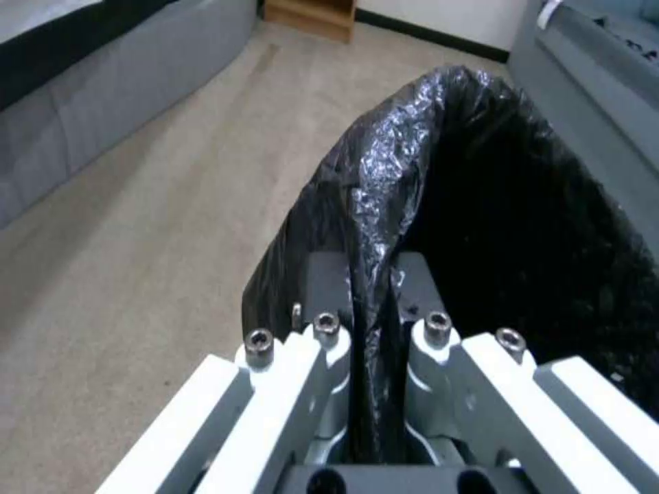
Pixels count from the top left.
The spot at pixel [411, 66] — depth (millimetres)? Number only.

1475

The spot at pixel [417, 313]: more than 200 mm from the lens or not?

No

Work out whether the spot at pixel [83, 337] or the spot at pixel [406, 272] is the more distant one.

spot at pixel [83, 337]

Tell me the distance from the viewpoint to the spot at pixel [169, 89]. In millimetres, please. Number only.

904

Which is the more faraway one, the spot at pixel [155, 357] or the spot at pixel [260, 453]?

spot at pixel [155, 357]

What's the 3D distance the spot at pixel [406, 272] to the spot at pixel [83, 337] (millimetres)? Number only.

567

